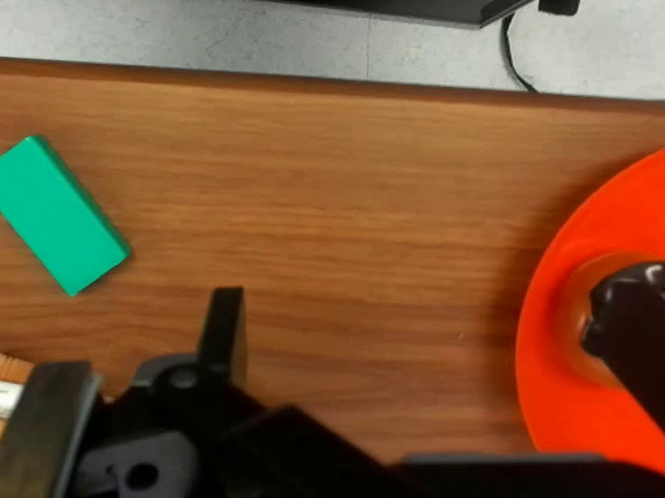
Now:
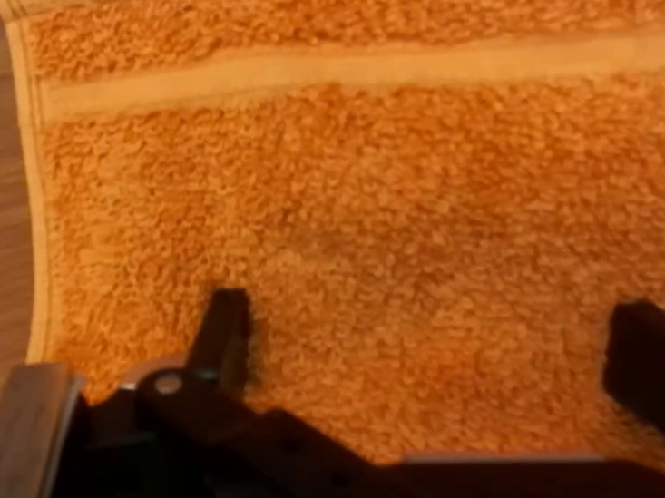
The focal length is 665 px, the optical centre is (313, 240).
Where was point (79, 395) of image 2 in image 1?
on the gripper
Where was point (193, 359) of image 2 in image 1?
on the gripper
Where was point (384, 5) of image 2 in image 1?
hidden
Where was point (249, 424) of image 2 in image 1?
on the gripper
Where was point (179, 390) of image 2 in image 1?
on the gripper
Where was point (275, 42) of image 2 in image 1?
hidden
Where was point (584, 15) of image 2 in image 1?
out of view
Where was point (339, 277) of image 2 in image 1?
out of view
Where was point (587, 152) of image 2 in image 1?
out of view
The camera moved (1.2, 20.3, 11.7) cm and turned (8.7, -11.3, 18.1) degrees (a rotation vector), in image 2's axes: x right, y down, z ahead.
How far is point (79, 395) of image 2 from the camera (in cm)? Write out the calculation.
In image 1: it moves with the camera, so can't triangulate
Depth by eye ≈ 10.8 cm
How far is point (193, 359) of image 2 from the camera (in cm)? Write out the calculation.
In image 1: it moves with the camera, so can't triangulate
Depth by eye ≈ 12.3 cm
